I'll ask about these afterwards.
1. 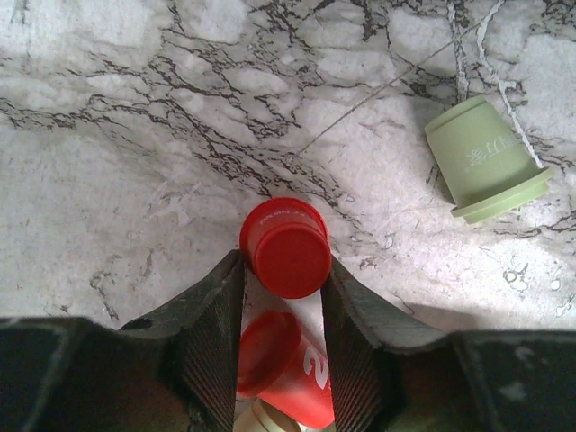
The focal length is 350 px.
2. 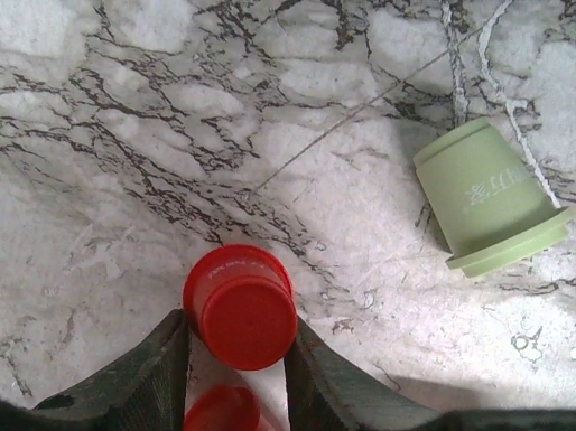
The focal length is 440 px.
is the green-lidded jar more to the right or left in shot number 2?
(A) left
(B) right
(B) right
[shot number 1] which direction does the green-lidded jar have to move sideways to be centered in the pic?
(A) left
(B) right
(A) left
